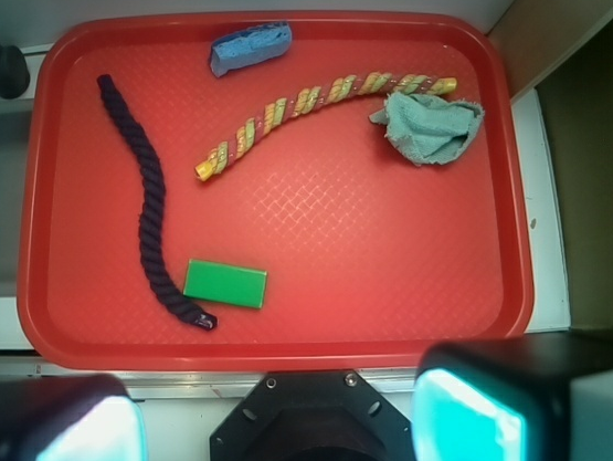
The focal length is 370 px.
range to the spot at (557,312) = 33 cm
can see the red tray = Yes
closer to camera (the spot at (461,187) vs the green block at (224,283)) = The green block at (224,283)
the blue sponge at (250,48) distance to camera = 31 cm
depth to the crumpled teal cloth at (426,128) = 30 cm
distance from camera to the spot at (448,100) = 34 cm
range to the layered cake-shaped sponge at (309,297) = No layered cake-shaped sponge visible
